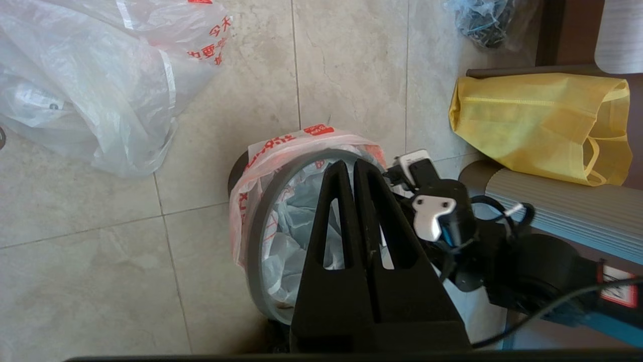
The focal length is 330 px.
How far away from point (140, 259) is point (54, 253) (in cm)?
13.8

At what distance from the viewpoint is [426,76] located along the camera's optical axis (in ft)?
2.766

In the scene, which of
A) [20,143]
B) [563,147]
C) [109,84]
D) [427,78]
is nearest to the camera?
[109,84]

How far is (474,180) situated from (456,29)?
0.416 metres

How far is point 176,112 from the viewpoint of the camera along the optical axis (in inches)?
22.05

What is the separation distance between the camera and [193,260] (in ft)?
2.264

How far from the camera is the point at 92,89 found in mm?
432

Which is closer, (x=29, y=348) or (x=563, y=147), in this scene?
(x=29, y=348)

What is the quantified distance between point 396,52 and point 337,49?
162 millimetres

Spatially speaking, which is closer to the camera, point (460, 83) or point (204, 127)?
point (204, 127)

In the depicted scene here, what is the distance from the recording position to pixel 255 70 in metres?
0.661

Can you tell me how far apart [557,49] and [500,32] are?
0.776 feet

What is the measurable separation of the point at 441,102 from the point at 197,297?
783 mm

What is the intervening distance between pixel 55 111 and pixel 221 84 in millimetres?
271

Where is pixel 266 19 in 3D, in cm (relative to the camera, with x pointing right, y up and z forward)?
(-10.9, 33.3, 65.2)

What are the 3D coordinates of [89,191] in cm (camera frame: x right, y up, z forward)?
(-41.5, -1.2, 57.9)

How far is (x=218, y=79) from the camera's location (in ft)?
2.078

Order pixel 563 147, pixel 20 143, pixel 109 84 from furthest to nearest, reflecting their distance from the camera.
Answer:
pixel 563 147 > pixel 20 143 > pixel 109 84

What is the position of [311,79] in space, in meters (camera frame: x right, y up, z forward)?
(-0.020, 0.233, 0.716)

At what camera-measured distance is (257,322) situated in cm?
79.3

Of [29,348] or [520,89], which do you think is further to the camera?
[520,89]

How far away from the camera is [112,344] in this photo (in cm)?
65.5

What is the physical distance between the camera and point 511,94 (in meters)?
0.759
